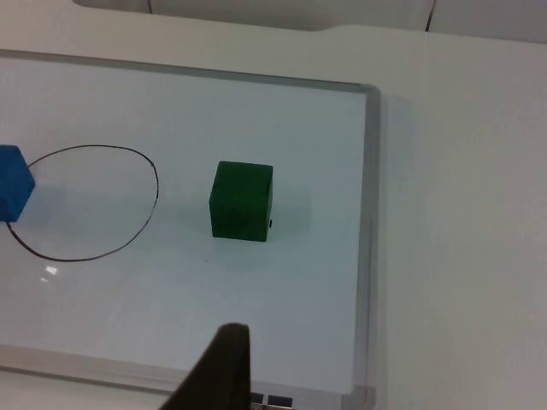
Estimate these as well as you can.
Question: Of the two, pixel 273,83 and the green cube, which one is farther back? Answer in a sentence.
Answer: That's pixel 273,83.

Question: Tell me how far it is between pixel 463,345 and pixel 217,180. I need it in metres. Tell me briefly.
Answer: Estimated: 0.239 m.

